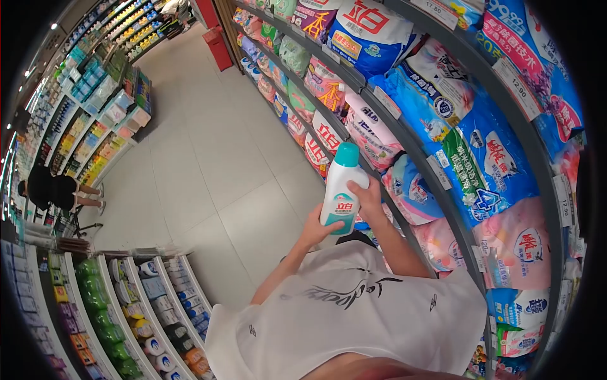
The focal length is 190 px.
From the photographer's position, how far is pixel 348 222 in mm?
472

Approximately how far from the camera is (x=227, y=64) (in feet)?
6.93

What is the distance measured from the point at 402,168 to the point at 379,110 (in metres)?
0.23

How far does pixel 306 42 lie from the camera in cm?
60.4

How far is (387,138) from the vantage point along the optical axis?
1.730 ft

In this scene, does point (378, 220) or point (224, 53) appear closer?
point (378, 220)

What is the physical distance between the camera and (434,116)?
39.1 centimetres

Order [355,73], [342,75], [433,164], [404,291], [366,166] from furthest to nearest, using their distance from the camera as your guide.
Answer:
[366,166]
[342,75]
[355,73]
[433,164]
[404,291]

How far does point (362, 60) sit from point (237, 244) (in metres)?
1.60

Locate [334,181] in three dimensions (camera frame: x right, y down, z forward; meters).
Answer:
(0.080, -0.027, 0.397)

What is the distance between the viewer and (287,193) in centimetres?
174.7

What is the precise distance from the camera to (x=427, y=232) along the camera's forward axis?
1.896 feet

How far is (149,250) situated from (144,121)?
1.77 m

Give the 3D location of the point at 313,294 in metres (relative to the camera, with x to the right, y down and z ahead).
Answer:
(0.033, 0.178, 0.314)

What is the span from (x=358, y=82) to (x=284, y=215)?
1.30 meters

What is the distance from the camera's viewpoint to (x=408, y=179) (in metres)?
0.57

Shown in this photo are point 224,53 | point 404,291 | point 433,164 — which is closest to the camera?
point 404,291

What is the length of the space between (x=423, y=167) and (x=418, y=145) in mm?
60

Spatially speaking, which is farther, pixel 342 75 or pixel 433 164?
pixel 342 75

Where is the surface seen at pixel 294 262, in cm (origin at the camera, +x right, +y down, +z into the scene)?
(-0.3, 17.5, 48.0)

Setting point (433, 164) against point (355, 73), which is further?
point (355, 73)

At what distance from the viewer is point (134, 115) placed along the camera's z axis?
5.600 feet

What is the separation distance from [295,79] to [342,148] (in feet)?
2.60
